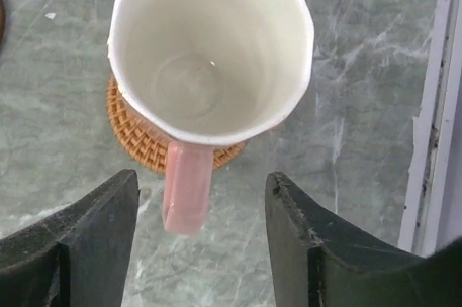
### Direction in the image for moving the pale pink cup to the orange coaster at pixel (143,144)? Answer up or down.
down

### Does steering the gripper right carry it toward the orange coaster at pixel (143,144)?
no

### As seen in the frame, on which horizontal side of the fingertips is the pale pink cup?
left

